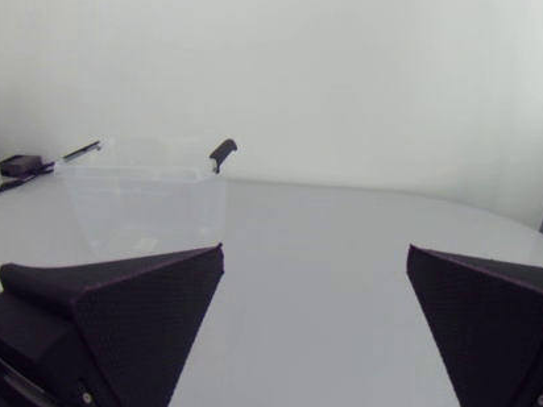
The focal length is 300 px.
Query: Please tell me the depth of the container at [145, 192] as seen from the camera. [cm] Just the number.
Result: 38.5
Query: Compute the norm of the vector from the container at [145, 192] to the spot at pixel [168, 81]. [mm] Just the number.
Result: 497
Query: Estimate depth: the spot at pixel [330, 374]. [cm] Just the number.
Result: 28.4
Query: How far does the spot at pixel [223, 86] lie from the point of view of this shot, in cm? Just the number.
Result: 72.6
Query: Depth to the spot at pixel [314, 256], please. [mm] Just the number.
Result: 494
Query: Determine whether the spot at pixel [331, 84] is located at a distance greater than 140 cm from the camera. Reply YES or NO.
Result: NO
